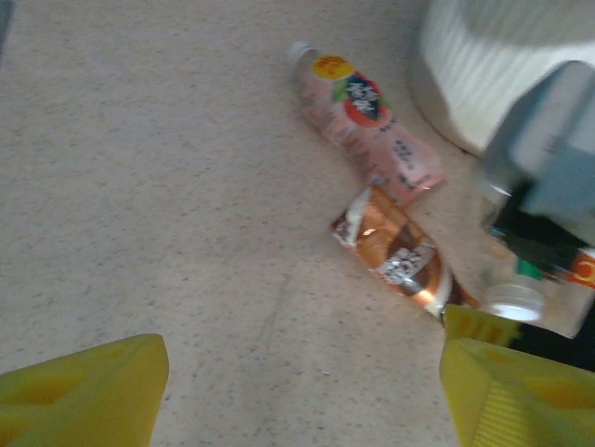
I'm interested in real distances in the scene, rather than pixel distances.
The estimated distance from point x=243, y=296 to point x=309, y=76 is 21.7 cm.
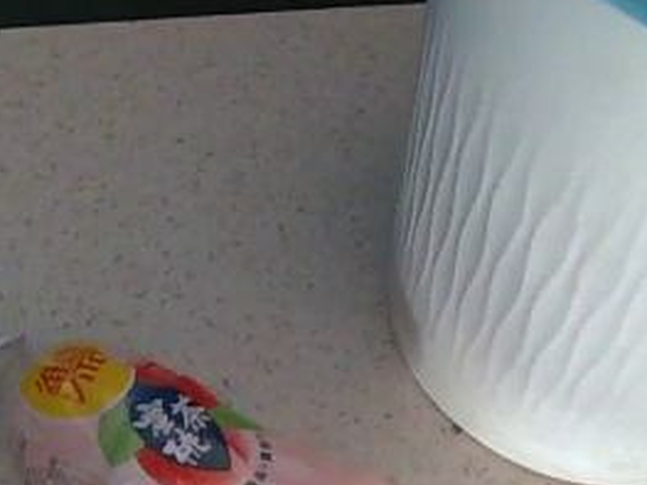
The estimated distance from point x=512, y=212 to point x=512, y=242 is 1.4 cm.
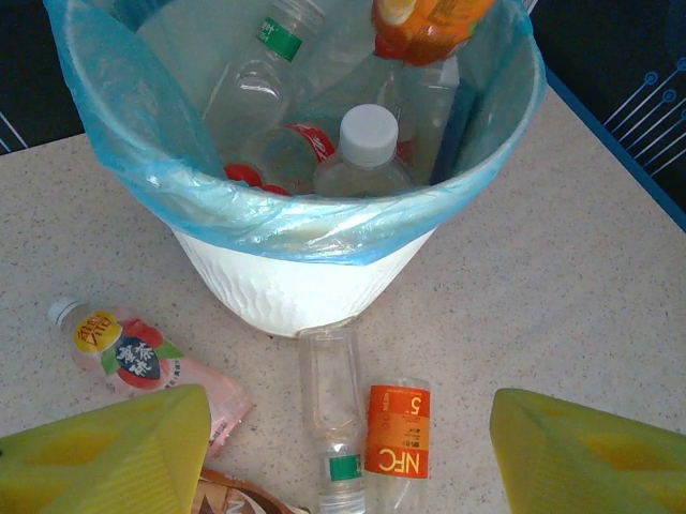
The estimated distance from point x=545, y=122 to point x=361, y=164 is 55.4 cm.
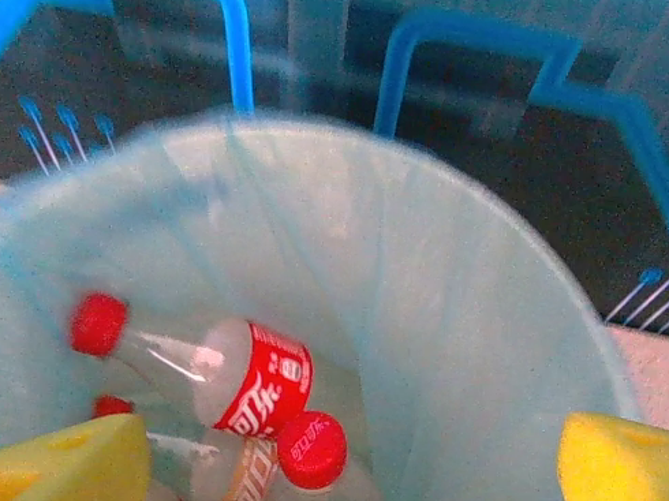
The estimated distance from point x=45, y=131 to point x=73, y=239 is 34.5 cm.
